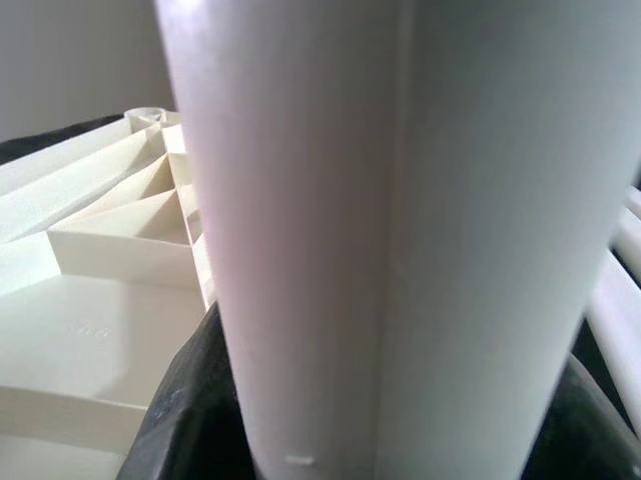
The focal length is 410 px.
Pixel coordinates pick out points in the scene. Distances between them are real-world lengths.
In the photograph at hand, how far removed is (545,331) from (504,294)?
0.036 ft

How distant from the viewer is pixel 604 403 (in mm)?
61

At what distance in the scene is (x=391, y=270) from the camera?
50mm

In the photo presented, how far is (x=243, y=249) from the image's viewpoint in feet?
0.179

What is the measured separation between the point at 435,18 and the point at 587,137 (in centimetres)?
2.2

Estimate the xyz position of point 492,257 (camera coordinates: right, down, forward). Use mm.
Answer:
(21, 3, 49)

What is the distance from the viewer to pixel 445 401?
58 millimetres

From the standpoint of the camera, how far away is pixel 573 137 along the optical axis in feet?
0.147

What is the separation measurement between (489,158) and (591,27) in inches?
0.61

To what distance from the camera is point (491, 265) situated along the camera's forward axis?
4.9cm

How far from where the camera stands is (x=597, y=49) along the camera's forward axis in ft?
0.136

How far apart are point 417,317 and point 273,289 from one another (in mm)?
19

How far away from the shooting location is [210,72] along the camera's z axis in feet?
0.154

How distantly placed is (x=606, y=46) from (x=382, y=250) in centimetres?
3.1

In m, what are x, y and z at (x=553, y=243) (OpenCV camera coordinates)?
(0.029, 0.001, 0.050)

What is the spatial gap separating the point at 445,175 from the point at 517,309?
0.072 feet

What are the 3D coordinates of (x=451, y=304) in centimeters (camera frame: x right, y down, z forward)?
(1.7, 0.9, 5.1)

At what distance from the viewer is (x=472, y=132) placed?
43mm
